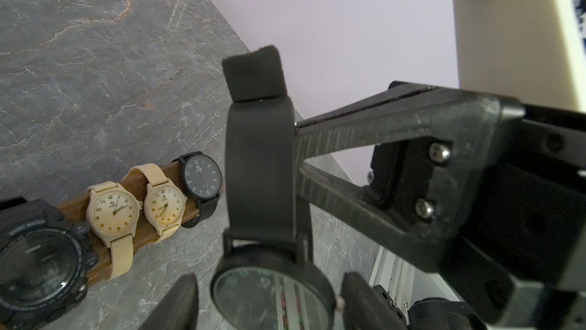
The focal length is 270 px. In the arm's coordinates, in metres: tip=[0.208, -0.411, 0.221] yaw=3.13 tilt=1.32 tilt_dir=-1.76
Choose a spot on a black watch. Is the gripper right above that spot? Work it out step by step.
Black watch: pixel (270, 304)
Going straight down, the gripper lands at: (265, 289)
Error right in the image: about -0.006 m
Error up in the image: about -0.008 m
Image right, in the arm's axes = (cos(yaw), sin(yaw)) = (cos(3.13), sin(3.13)) = (-1.000, 0.012)
Image up, in the arm's axes = (-sin(yaw), cos(yaw)) = (-0.012, -1.000)
Move = error right * image right + error up * image up = -0.006 * (-1.000, 0.012) + (-0.008) * (-0.012, -1.000) = (0.006, 0.008) m
Target = tip + move = (0.208, -0.411) + (0.006, 0.008) = (0.214, -0.403) m
Length of the move = sqrt(0.006^2 + 0.008^2) = 0.010 m
Lined up (within 0.02 m)? 0.010 < 0.02, so yes
